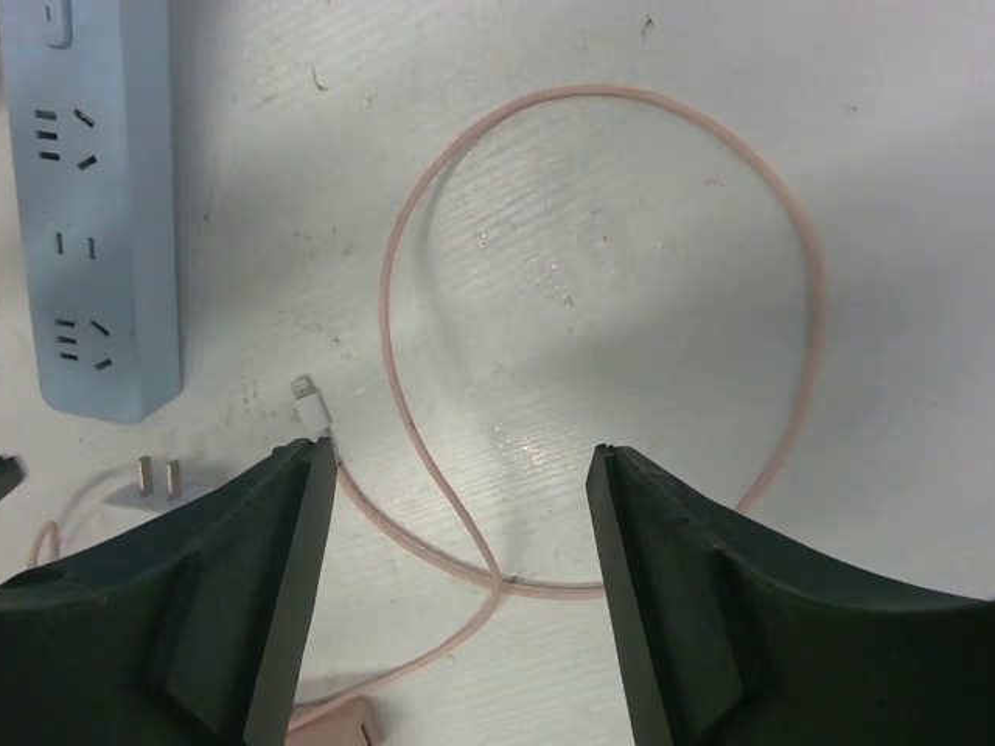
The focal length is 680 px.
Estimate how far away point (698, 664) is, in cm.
8.3
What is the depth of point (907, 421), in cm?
22.0
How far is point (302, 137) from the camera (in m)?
0.240
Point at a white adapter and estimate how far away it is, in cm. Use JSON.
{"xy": [86, 47], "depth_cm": 20.5}
